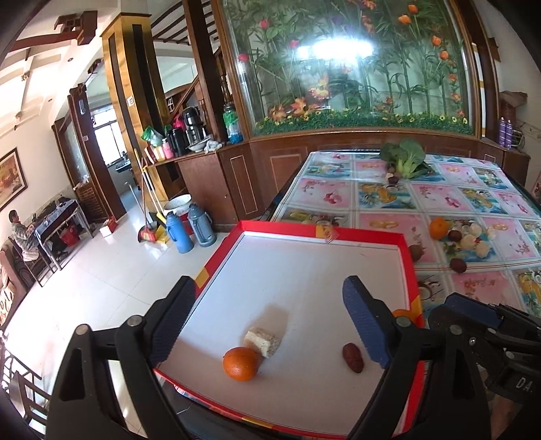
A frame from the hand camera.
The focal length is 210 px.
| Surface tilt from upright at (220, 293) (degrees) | 87 |
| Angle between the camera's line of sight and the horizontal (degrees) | 32 |
